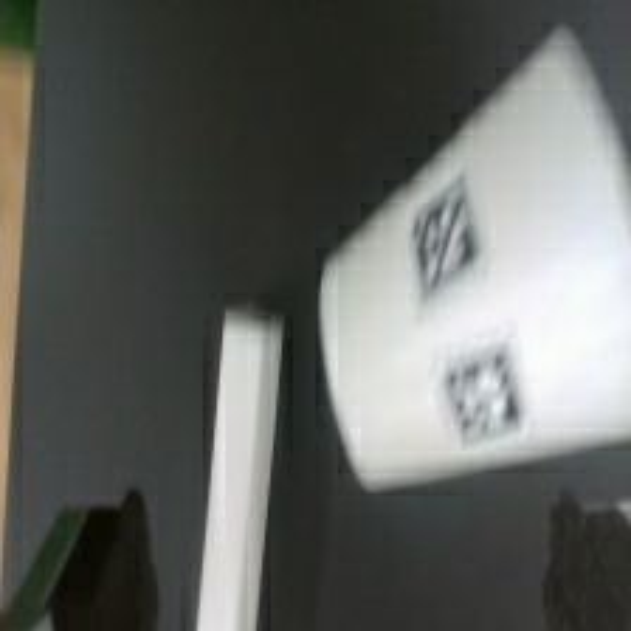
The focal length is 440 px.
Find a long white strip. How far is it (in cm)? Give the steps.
Position in the image: (252, 350)
Edge pixels: (211, 469), (270, 475)
Apparent span = sqrt((270 - 211)**2 + (475 - 469)**2) = 59 px
Physical span ~ 3.1 cm
Distance from the camera = focal length * physical span / apparent span = 440 * 3.1 / 59 = 23.1 cm
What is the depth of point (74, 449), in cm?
27.2
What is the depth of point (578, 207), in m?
0.131
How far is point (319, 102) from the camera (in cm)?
23.2
